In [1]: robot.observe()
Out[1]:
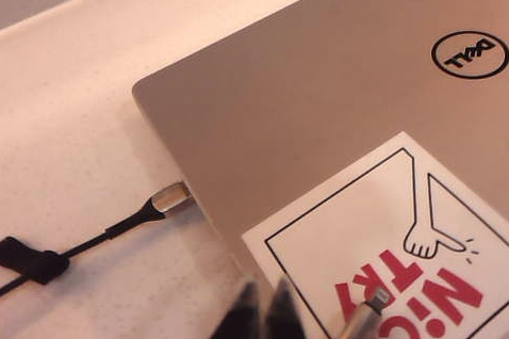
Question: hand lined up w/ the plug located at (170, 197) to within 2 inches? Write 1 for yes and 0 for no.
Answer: 0

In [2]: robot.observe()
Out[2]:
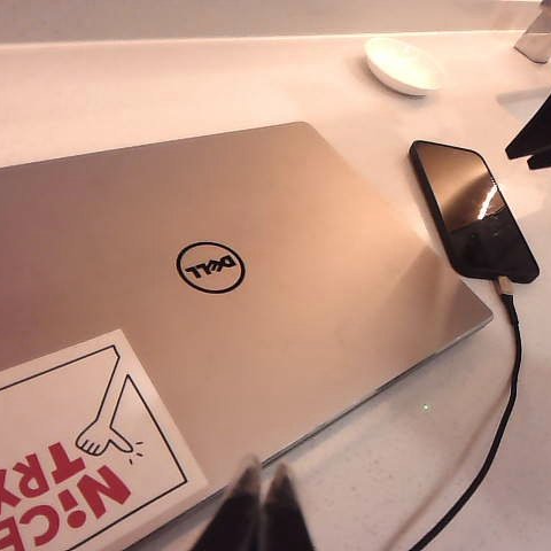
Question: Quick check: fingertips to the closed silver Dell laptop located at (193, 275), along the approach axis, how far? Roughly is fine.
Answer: 8 inches or so.

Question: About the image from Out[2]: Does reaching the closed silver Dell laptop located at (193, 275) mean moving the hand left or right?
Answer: Left!

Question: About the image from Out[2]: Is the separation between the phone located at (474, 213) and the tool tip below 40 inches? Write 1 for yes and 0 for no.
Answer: 1

